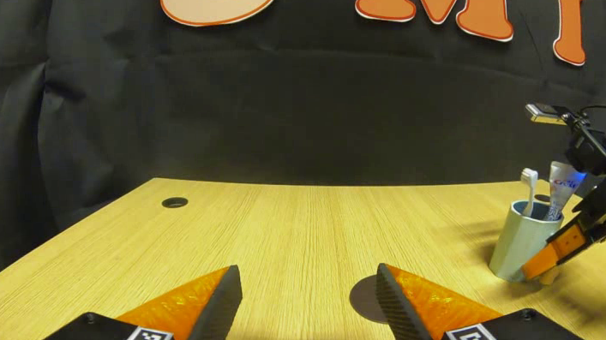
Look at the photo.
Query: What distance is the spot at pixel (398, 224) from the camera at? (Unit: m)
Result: Roughly 0.433 meters.
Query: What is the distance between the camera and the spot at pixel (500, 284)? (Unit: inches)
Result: Roughly 10.0 inches.
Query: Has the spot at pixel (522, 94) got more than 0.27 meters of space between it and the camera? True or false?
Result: True.
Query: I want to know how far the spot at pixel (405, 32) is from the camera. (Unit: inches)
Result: Roughly 16.8 inches.
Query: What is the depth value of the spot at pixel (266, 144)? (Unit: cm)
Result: Roughly 53.8 centimeters.
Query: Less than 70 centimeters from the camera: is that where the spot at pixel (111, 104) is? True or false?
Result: True.
